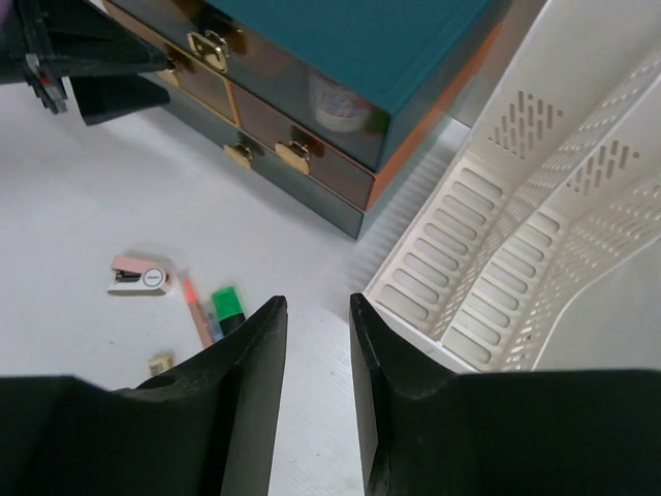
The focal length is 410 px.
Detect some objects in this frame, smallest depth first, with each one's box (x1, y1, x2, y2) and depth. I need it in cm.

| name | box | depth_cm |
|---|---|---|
| drawer organizer box | [104, 0, 509, 238] | 30.0 |
| white plastic basket | [366, 0, 661, 371] | 33.7 |
| pink stapler | [107, 255, 171, 296] | 43.8 |
| green marker | [212, 286, 246, 336] | 44.0 |
| orange pen | [180, 277, 214, 348] | 44.2 |

